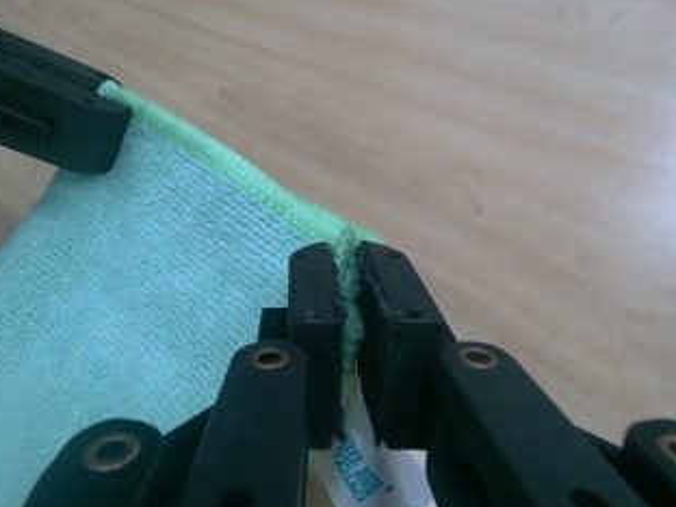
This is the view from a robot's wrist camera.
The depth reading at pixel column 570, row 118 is 227 mm.
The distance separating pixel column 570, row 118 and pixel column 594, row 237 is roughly 73 mm.
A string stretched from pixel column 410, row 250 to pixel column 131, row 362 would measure 111 mm.
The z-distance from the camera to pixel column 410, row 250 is 183 mm.
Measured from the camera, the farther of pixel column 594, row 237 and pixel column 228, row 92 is pixel column 228, row 92.
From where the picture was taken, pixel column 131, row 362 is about 107 mm away.
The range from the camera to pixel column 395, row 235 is 189 mm.
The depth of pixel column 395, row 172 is 210 mm.
